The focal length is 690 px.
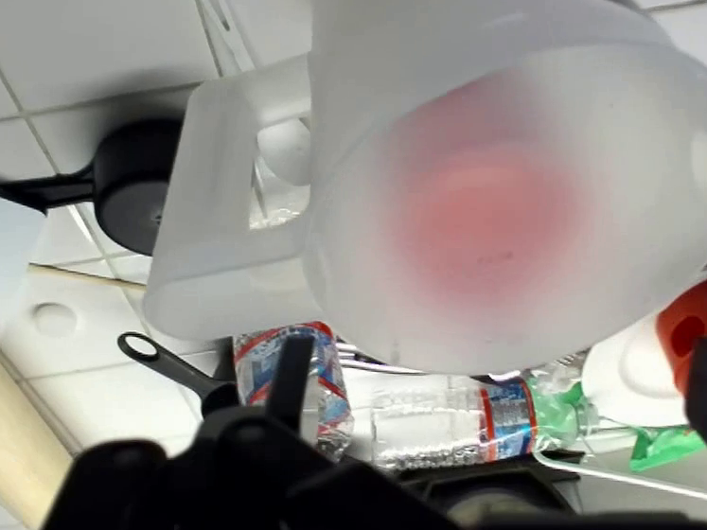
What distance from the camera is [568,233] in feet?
0.76

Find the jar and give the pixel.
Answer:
(371,15)

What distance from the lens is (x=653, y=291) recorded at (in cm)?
22.8

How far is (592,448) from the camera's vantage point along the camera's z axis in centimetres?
70.2

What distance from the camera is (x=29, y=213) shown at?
425 millimetres

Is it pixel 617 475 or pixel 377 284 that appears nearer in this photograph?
pixel 377 284

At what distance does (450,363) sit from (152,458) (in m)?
0.15

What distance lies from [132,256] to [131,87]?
0.13 meters

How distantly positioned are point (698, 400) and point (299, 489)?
10.4cm

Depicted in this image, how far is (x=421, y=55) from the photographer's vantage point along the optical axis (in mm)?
178

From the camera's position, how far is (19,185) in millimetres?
422

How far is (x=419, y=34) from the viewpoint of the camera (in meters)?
0.18

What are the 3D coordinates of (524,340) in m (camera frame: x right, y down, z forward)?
(0.060, 0.027, 0.242)

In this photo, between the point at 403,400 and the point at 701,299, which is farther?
the point at 403,400

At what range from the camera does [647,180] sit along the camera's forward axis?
213 mm

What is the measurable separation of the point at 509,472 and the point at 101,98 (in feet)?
1.62

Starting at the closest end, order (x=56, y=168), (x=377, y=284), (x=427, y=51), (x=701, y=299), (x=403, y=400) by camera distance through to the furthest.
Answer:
(x=427, y=51) < (x=377, y=284) < (x=56, y=168) < (x=701, y=299) < (x=403, y=400)

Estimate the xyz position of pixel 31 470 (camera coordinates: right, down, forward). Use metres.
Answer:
(-0.242, 0.155, 0.528)
